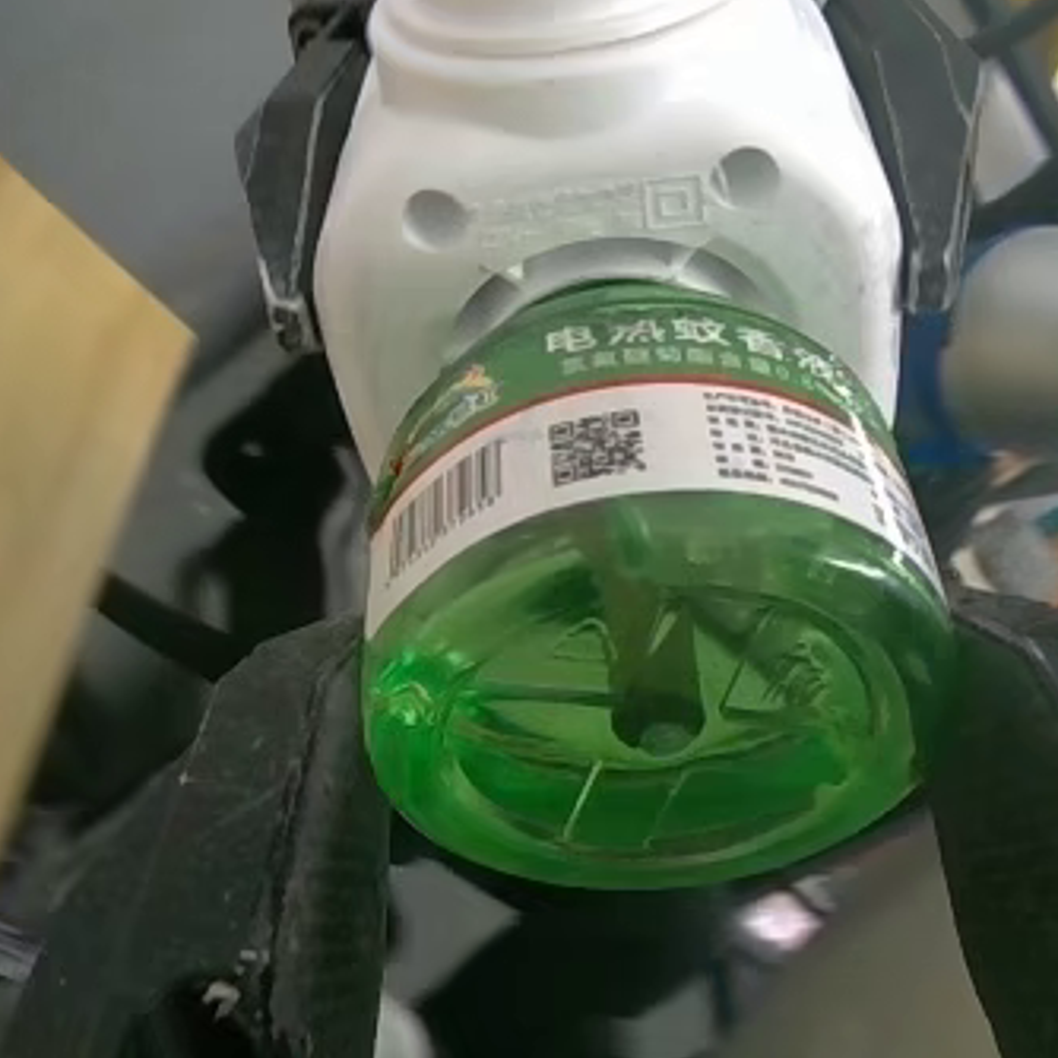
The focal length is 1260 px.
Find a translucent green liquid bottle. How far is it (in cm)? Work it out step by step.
Position in the image: (657, 619)
Opposite edges: (372, 584), (939, 584)
Size in the image = 939 - 372 = 567 px
Actual size ≈ 3.6 cm
Distance = focal length × actual size / size in the image = 1260 × 3.6 / 567 = 8.0 cm
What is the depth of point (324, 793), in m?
0.072
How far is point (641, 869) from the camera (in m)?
0.094
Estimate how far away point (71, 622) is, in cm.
46.9
